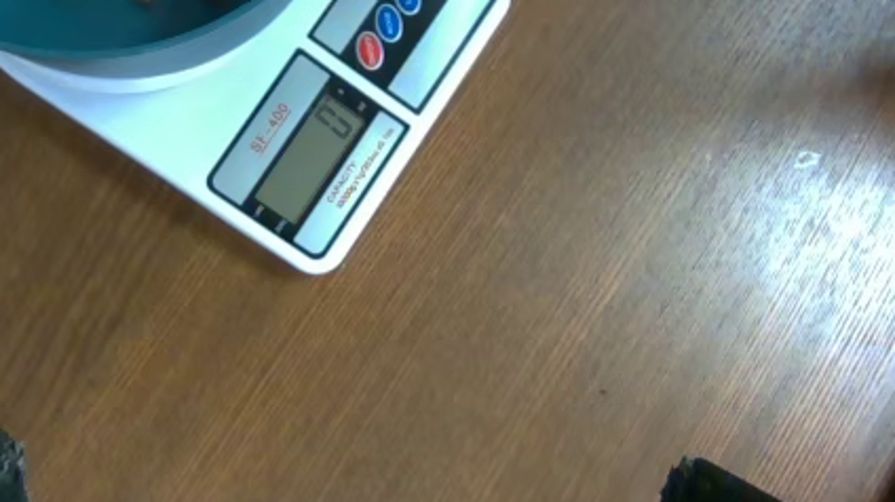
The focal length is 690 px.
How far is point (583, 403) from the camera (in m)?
0.291
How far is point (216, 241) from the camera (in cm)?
29.1
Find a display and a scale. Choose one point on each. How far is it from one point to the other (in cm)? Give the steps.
Display: pixel (332, 129), depth ≈ 28.0 cm
Scale: pixel (290, 129), depth ≈ 27.7 cm
Offset in the image plane ≈ 1.7 cm
Depth offset = 28.0 - 27.7 = 0.3 cm
Distance = sqrt(offset in the image plane^2 + depth offset^2) = sqrt(1.7^2 + 0.3^2) = 1.7 cm
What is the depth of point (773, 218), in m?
0.304
